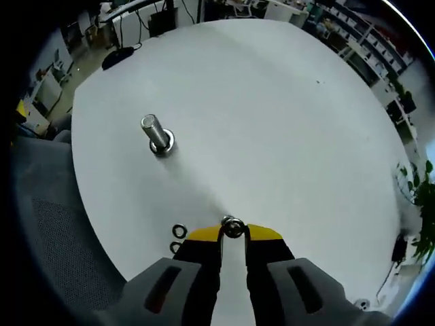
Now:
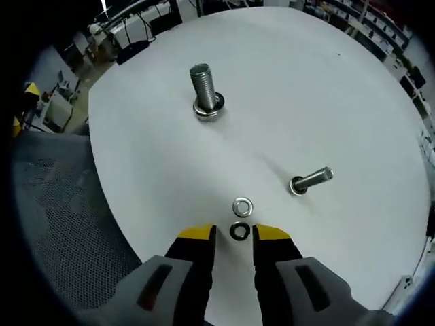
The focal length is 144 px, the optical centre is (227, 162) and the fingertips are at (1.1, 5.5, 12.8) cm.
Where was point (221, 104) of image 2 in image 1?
[170, 145]
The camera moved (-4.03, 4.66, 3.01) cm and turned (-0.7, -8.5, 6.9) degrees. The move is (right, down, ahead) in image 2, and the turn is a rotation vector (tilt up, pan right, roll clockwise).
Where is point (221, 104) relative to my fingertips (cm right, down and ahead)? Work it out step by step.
Same point in image 1: (170, 145)
Lens distortion: small
Corrected for the turn = (170, 145) rotated by (0.7, 8.5, -6.9) degrees = (192, 149)
Disparity in y = 149 - 104 = 45 px
Pixels from centre = 149 - 162 = -13 px
Depth = (focal length * move down - pixels from centre * move ahead) / disparity = (144 * 4.66 - (-13) * 3.01) / 45 = (671.04 - (-39.13)) / 45 = 710.17 / 45 = 15.8 cm
Right of the camera ≈ -0.7 cm
Down from the camera ≈ -6.8 cm
From the fingertips = (right, down, depth) - fingertips = (-0.7, -6.8, 15.8) - (1.1, 5.5, 12.8) = (-1.8, -12.3, 3.0) cm
Between the fingers? no
